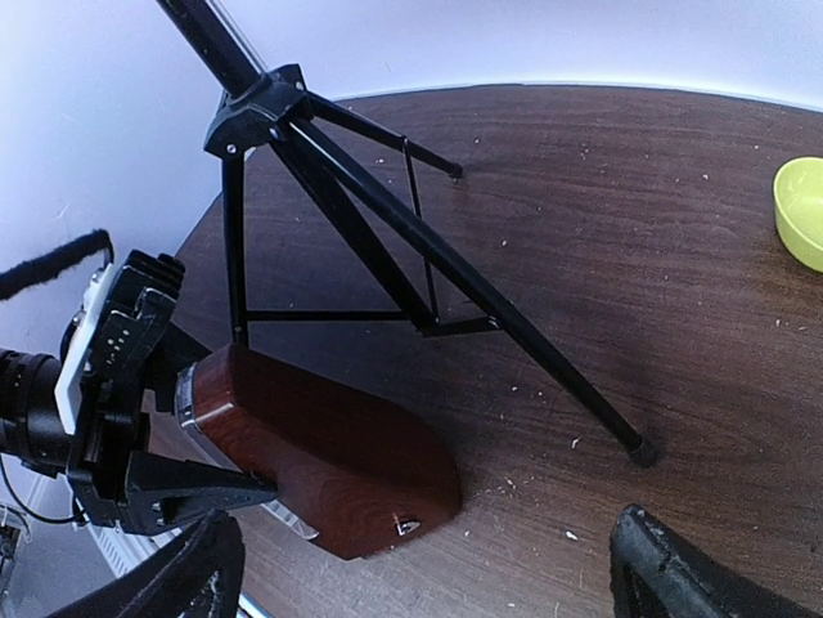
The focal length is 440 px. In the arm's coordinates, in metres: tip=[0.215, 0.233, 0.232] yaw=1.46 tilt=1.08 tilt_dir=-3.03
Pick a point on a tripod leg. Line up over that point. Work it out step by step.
Tripod leg: pixel (329, 155)
Where the gripper would land: (548, 558)
Offset right in the picture ≈ -0.044 m
Offset up in the picture ≈ 0.164 m
Picture right, in the arm's axes = (cos(yaw), sin(yaw)) = (cos(1.46), sin(1.46)) = (0.111, 0.994)
Picture up, in the arm's axes = (-sin(yaw), cos(yaw)) = (-0.994, 0.111)
Move = offset right × picture right + offset up × picture up = -0.044 × (0.111, 0.994) + 0.164 × (-0.994, 0.111) = (-0.168, -0.026) m
Goal = tip + move = (0.215, 0.233) + (-0.168, -0.026) = (0.047, 0.207) m
Distance to move = √((-0.168)² + (-0.026)²) = 0.170 m
Lined up before the move (within 0.02 m)? 0.170 ≥ 0.02, so no
